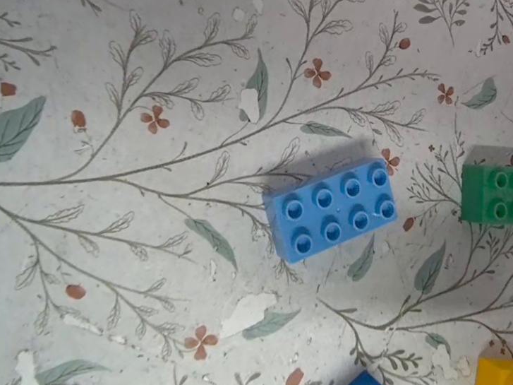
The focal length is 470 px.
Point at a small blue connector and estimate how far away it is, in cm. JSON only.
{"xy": [341, 206], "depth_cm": 23.6}
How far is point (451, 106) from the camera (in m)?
0.282
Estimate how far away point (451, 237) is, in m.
0.281
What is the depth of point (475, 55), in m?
0.288
